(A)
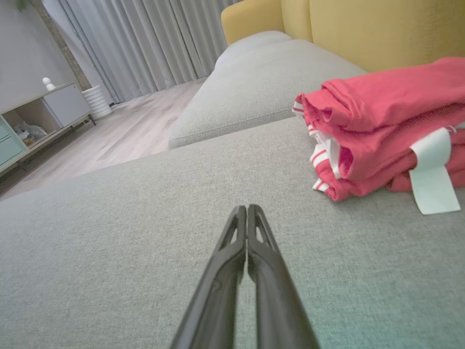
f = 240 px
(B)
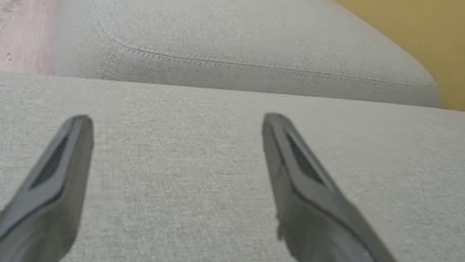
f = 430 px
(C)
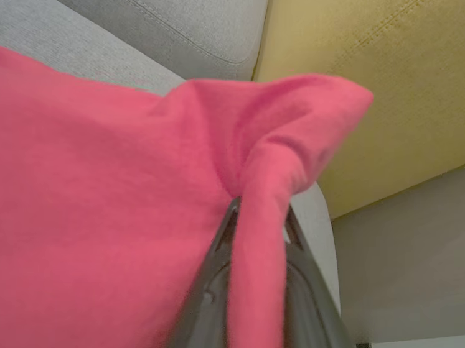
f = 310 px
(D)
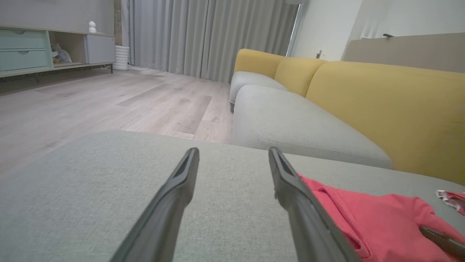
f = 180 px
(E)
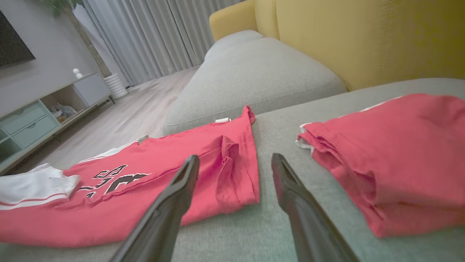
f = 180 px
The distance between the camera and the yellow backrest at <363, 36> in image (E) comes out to 39.9cm.
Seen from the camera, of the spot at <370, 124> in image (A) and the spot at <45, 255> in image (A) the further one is the spot at <45, 255> in image (A).
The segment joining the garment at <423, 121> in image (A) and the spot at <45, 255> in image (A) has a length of 36.9cm.
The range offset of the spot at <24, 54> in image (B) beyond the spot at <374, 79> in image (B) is 43.2cm.
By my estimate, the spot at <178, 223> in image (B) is 20.9cm from the camera.
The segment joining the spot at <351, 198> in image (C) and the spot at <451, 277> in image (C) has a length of 19.6cm.
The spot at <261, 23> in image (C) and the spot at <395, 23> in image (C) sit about 29.8cm from each other.
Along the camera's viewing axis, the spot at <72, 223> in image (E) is 20.0cm out.
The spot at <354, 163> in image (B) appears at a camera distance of 30.6cm.
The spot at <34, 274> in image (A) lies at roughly 23.1cm from the camera.
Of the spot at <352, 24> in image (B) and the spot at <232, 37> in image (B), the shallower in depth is the spot at <232, 37> in image (B).
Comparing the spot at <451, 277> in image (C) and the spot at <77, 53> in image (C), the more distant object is the spot at <451, 277> in image (C).
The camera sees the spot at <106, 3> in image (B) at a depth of 57.3cm.
